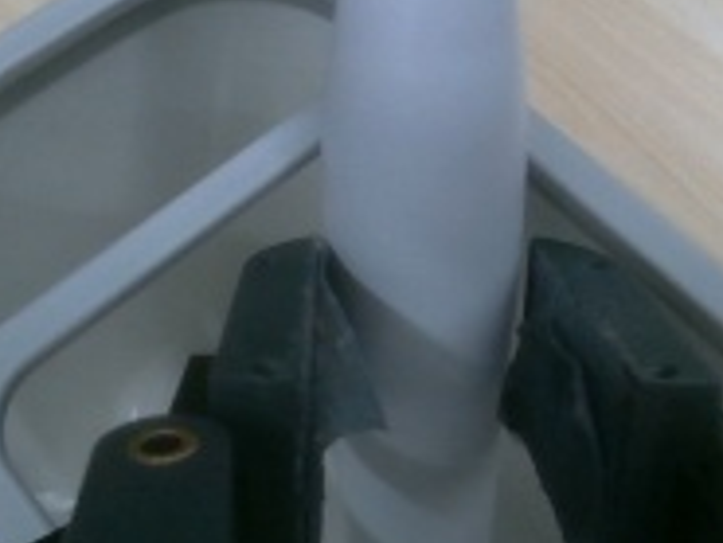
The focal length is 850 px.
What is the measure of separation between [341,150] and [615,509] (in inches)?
1.72

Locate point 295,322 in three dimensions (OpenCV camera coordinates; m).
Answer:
(-0.006, 0.005, 0.082)

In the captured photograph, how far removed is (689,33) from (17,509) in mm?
232

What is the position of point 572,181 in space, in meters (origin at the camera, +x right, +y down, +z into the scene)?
(0.024, -0.010, 0.097)

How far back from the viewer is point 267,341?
0.079 metres

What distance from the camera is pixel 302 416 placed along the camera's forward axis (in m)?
0.073

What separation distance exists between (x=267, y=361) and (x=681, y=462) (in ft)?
0.122

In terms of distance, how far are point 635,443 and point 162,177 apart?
85mm

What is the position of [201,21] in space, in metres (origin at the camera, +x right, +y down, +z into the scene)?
(-0.023, -0.037, 0.123)

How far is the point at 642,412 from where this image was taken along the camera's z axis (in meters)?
0.073

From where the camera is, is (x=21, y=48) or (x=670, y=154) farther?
(x=670, y=154)

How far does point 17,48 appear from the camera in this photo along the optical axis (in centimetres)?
10.9

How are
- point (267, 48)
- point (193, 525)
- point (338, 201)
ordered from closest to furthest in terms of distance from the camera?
1. point (193, 525)
2. point (338, 201)
3. point (267, 48)

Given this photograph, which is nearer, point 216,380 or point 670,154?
point 216,380

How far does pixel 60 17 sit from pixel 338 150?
0.159 feet

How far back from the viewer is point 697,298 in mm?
92

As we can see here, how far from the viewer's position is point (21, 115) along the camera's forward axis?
0.114 m

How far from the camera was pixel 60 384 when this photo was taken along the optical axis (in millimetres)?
89

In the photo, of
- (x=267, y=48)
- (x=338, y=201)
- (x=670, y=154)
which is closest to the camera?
(x=338, y=201)

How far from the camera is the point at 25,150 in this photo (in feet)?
0.381

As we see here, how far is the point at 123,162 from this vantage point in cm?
12.7

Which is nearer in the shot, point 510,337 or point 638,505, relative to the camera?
point 638,505

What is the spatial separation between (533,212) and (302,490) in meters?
0.040
